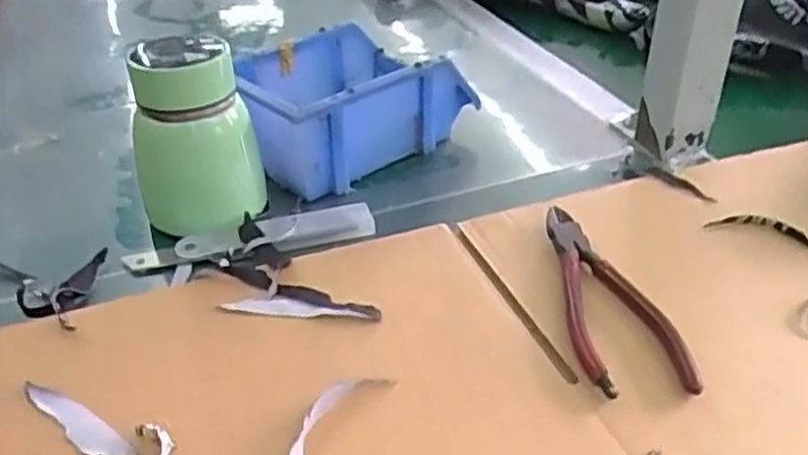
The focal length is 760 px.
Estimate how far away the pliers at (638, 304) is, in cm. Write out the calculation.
Edge pixels: (546, 221), (702, 390)
Physical size parallel to the image plane ≈ 13.2 cm
Size in pixels = √((702 - 546)² + (390 - 221)²) = 230 px
Depth = focal length · physical size / size in pixels = 760 · 13.2 / 230 = 43.6 cm
